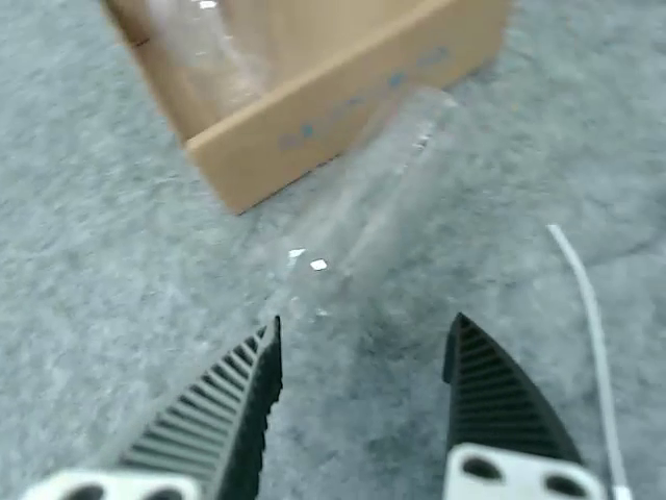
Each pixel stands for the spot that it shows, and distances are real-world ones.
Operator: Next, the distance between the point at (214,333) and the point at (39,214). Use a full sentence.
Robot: The vector from the point at (214,333) to the point at (39,214) has a length of 12.6 cm.
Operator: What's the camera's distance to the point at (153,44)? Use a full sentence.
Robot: In this image, the depth of the point at (153,44) is roughly 25.6 cm.
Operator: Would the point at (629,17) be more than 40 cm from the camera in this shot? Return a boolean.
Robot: False
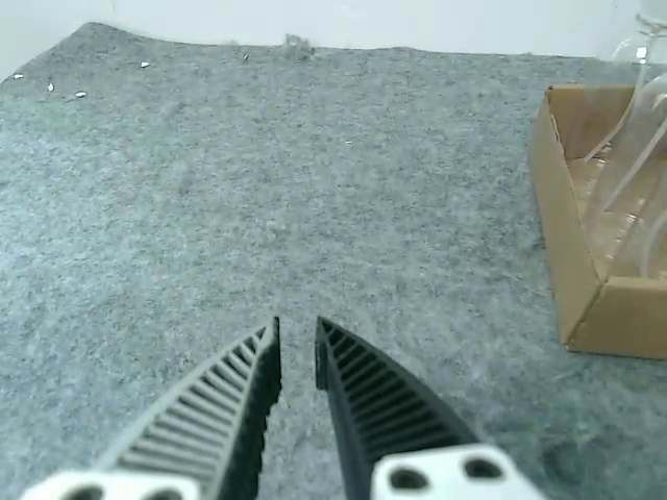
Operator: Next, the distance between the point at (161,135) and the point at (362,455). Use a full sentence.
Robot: The vector from the point at (161,135) to the point at (362,455) has a length of 34.0 cm.
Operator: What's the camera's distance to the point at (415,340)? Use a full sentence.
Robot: In this image, the depth of the point at (415,340) is roughly 24.1 cm.
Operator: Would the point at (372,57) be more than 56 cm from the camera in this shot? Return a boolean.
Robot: False
